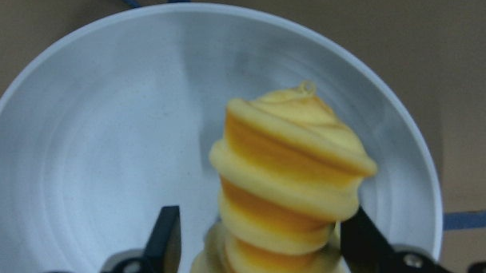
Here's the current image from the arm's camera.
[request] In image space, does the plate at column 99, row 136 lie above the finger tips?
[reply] Yes.
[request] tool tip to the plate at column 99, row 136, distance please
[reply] Looks like 8.4 centimeters.
